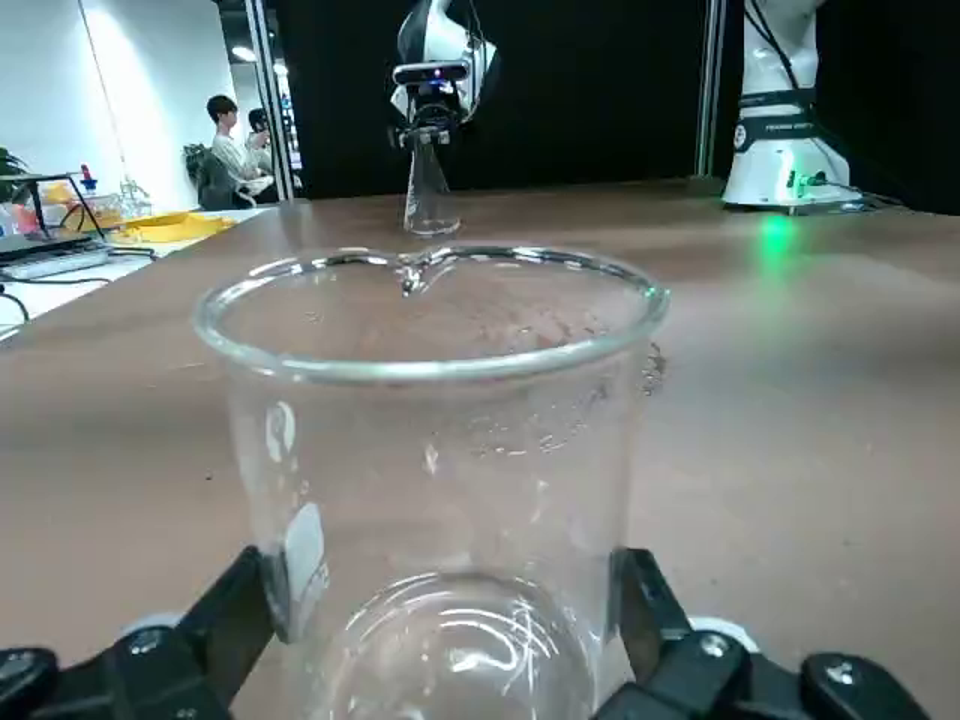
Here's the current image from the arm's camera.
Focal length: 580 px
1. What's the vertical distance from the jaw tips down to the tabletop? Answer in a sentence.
The fingertips are 4.5 cm off the tabletop.
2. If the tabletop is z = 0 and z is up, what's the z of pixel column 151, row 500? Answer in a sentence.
Pixel column 151, row 500 is 0.0 cm above the tabletop.
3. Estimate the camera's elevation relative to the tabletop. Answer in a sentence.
The lens's height over the tabletop is 15.1 cm.
